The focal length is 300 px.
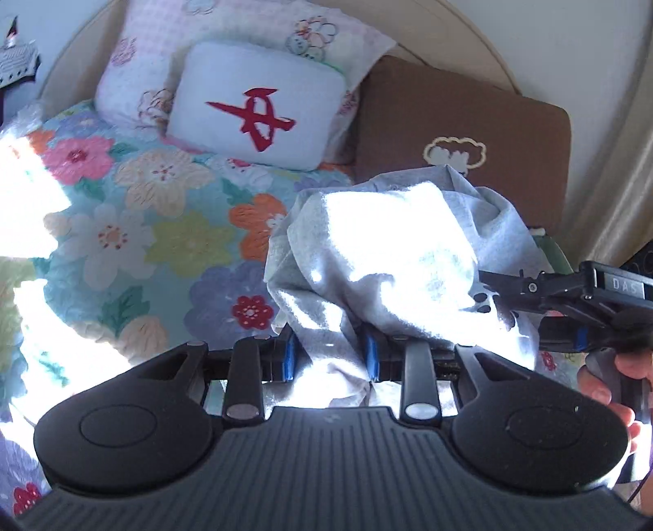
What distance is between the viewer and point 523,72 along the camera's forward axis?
67.5 cm

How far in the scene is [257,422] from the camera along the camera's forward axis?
0.191ft

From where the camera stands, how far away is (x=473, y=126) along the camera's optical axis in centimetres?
61.1

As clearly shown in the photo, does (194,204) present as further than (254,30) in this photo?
No

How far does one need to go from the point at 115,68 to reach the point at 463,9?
899 mm

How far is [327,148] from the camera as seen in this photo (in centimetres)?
69.3

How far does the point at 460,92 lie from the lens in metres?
0.602

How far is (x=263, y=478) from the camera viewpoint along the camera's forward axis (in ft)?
0.138

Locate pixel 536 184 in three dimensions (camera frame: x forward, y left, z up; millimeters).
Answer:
(676, -564, 186)

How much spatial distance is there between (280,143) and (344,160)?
205 mm

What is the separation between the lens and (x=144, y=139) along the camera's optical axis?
1.649ft

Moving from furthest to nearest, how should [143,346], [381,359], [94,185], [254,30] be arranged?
[254,30]
[94,185]
[143,346]
[381,359]

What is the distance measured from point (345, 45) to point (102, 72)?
693mm

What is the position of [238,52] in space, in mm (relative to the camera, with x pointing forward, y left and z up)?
(494, 180, 397)

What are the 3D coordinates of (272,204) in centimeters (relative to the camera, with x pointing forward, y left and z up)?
(52.0, 10.0, 8.4)

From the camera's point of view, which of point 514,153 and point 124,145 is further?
point 514,153

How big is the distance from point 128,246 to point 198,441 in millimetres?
384

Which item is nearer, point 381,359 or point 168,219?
point 381,359

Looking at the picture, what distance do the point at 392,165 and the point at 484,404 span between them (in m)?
0.642

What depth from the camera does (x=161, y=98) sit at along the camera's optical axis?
53.4cm

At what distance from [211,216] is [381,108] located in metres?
0.441

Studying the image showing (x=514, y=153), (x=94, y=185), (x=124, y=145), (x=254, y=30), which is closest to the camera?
(x=94, y=185)

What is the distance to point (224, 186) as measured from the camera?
490mm
